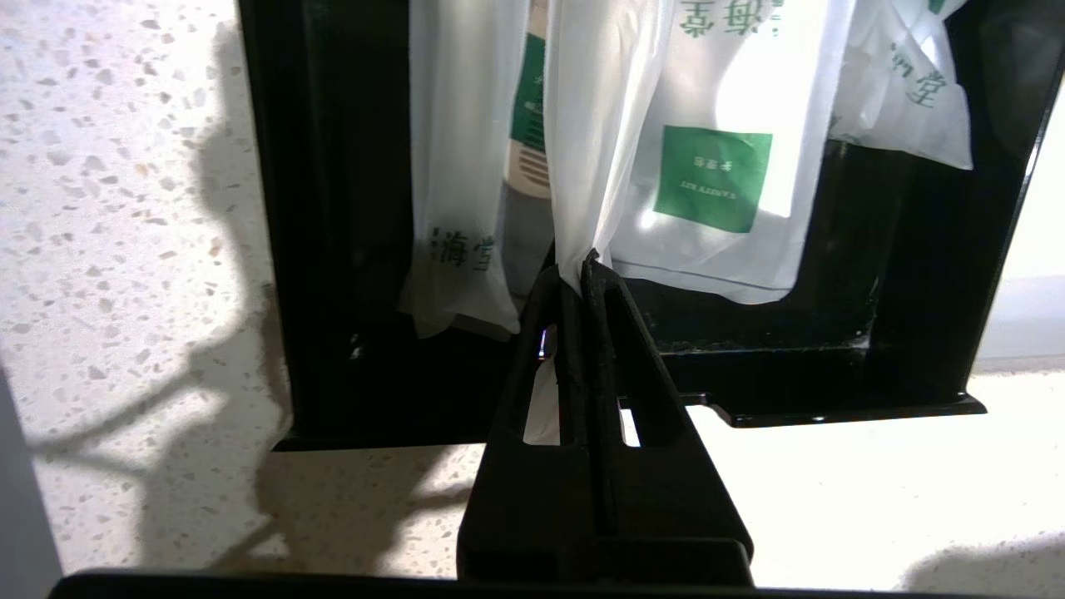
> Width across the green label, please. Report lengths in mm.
approx. 29 mm
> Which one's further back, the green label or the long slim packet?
the green label
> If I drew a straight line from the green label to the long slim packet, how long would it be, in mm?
approx. 45 mm
